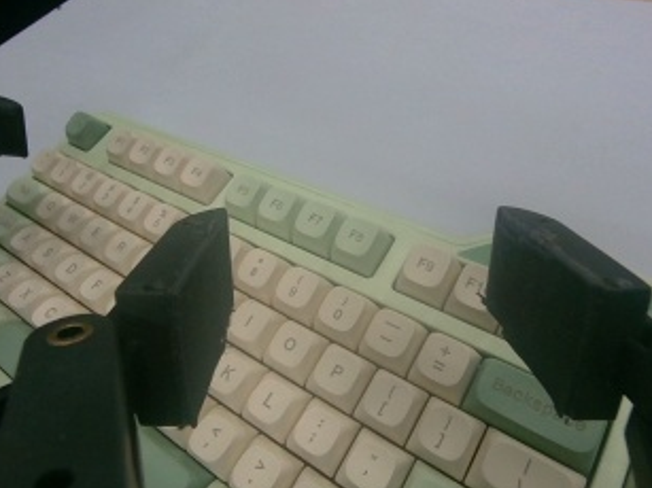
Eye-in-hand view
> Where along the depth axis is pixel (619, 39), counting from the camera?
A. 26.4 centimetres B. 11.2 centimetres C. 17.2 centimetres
A
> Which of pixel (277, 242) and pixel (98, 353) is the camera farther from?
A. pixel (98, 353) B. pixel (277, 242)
B
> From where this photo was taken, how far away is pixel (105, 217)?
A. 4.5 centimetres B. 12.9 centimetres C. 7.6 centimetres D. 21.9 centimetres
D
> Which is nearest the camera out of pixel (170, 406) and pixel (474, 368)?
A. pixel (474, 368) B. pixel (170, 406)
B
